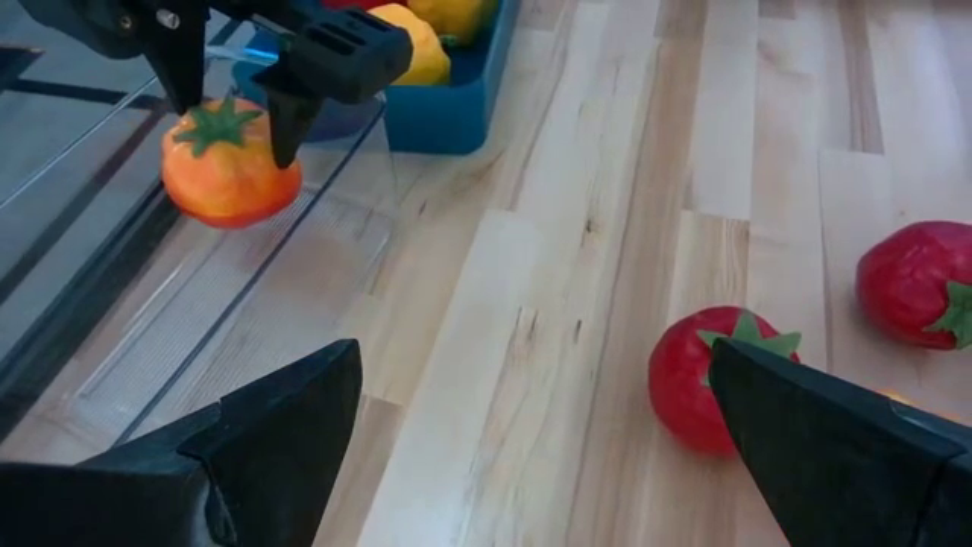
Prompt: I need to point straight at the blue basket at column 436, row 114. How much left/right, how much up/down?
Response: 49 millimetres to the left and 46 millimetres up

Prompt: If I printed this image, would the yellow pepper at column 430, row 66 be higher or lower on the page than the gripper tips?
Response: higher

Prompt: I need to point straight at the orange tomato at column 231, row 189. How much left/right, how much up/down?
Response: 155 millimetres to the left and 9 millimetres up

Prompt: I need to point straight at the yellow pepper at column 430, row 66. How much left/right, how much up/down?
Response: 55 millimetres to the left and 79 millimetres up

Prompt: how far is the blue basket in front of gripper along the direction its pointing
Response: approx. 262 millimetres

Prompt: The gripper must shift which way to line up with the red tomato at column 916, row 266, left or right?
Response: right

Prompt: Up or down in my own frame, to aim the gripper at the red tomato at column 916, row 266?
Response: down

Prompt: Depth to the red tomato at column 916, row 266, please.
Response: approx. 237 millimetres

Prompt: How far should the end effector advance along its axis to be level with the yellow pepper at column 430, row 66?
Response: approx. 292 millimetres

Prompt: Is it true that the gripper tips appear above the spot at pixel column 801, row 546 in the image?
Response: yes

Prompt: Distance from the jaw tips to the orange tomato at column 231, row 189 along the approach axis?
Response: approx. 176 millimetres

